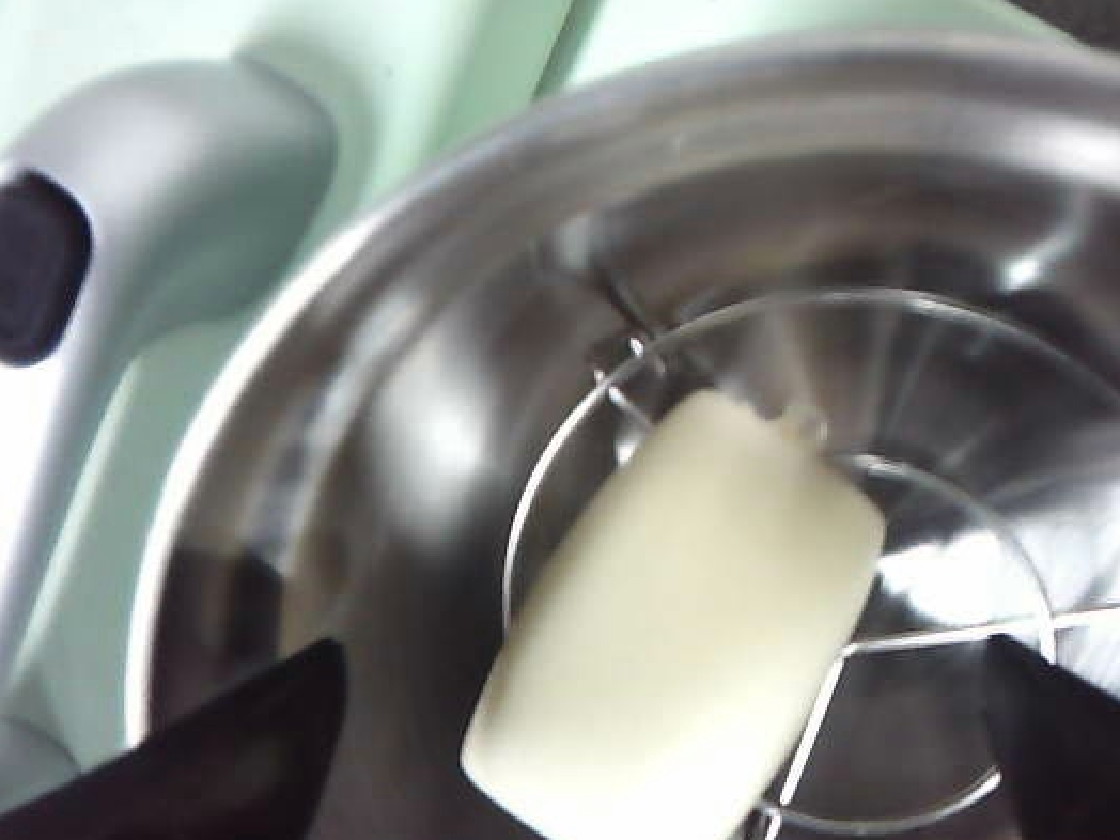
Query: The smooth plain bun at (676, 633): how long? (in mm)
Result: About 60 mm
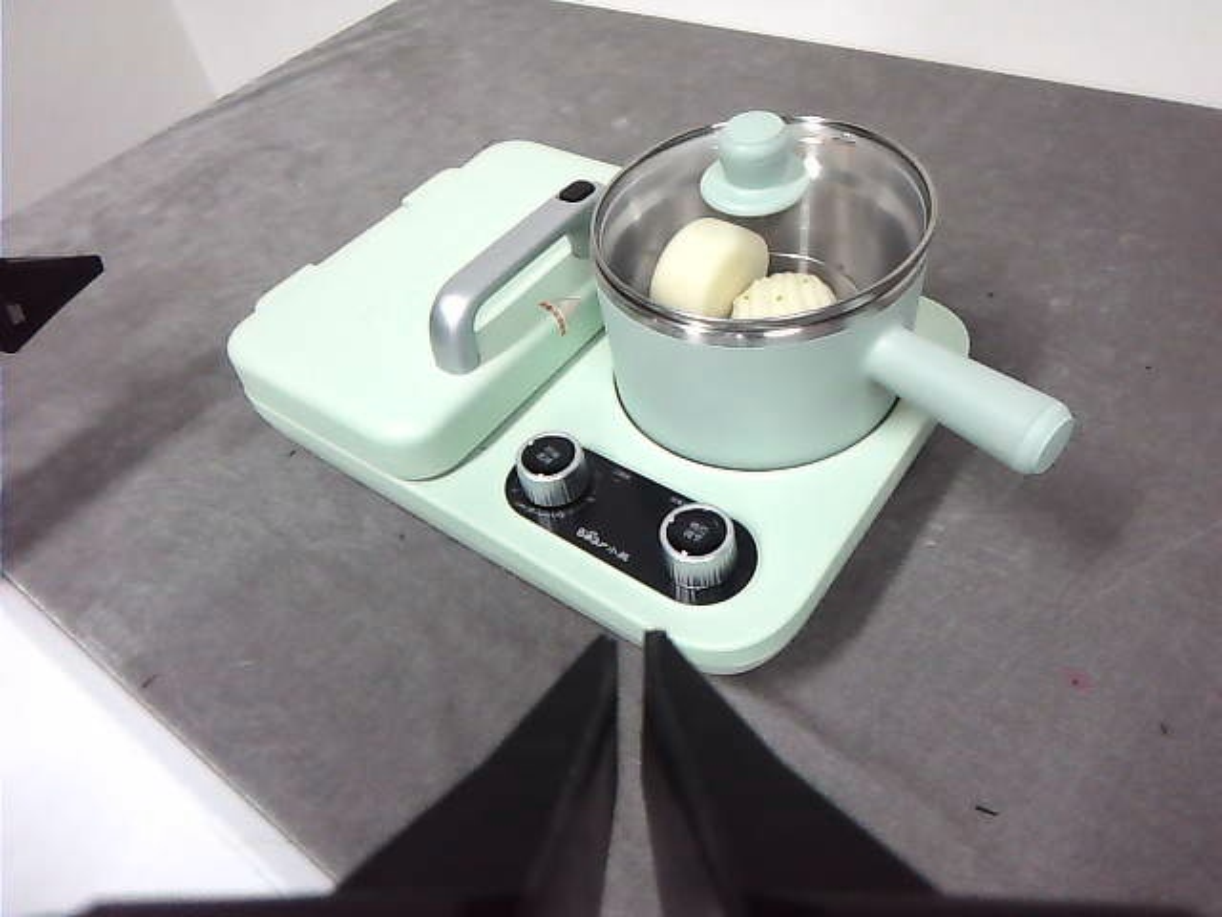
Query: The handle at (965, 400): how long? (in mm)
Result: About 85 mm
